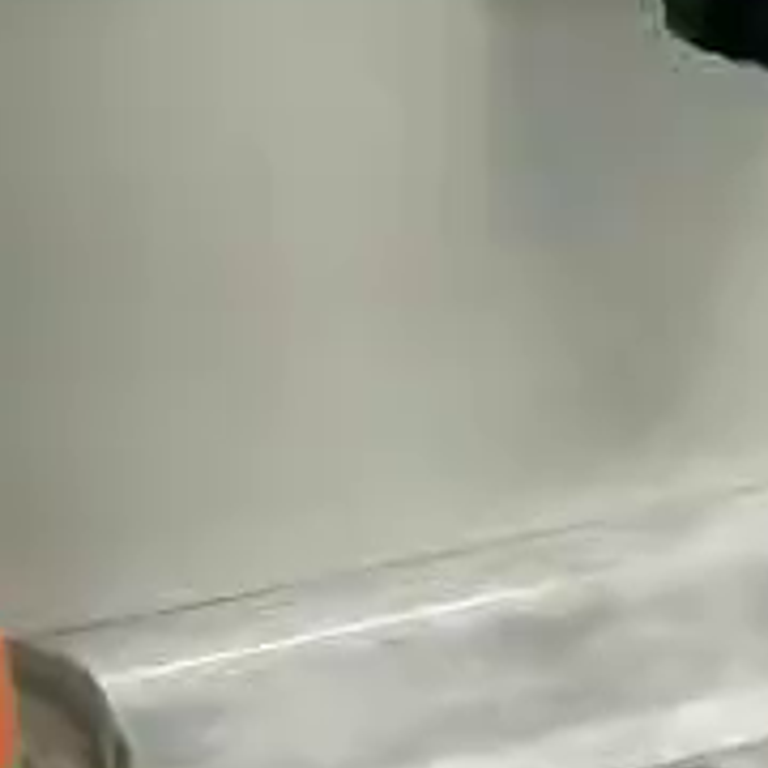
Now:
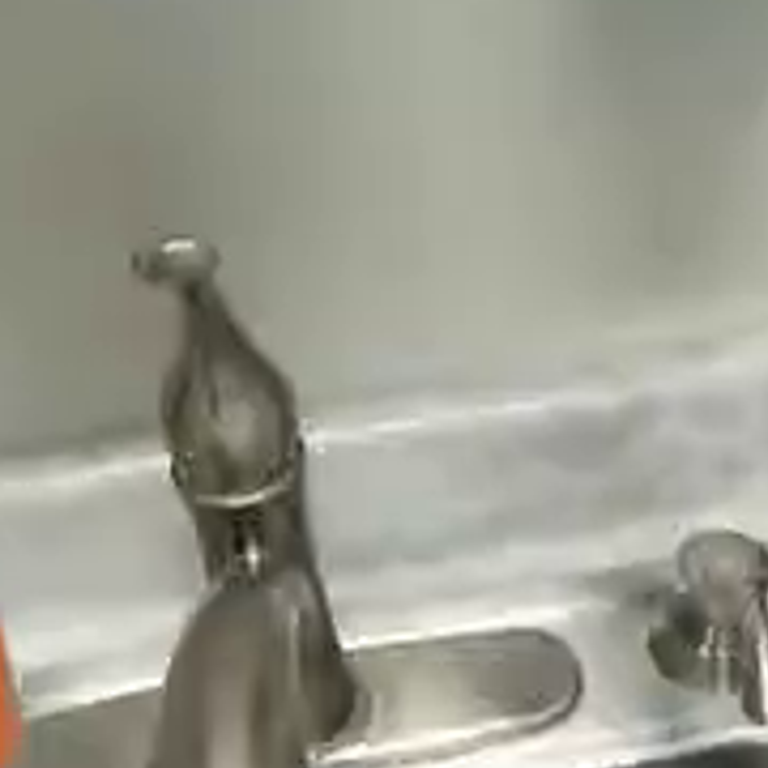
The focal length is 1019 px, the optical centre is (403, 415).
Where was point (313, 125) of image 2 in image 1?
[146, 295]
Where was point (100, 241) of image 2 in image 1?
out of view
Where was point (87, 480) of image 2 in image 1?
out of view
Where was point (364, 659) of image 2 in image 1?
out of view
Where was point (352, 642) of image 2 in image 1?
out of view
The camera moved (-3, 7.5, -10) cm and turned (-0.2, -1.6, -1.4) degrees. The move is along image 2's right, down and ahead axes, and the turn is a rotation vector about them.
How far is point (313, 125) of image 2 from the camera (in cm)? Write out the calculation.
Same point in image 1: (146, 295)
Lens distortion: small
Corrected for the turn = (146, 295) rotated by (0.2, 1.6, 1.4) degrees = (179, 286)
Shift in y = 286 - 125 = 161 px
Pixels from centre = 286 - 415 = -129 px
Depth = (focal length × move down - pixels from centre × move ahead) / shift = (1019 × 7.5 - (-129) × (-10)) / 161 = (7642.5 - 1290) / 161 = 6352.5 / 161 = 39.5 cm
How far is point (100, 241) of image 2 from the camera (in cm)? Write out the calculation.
Same point in image 1: out of view, so can't triangulate
Estimated depth ≈ 40.7 cm
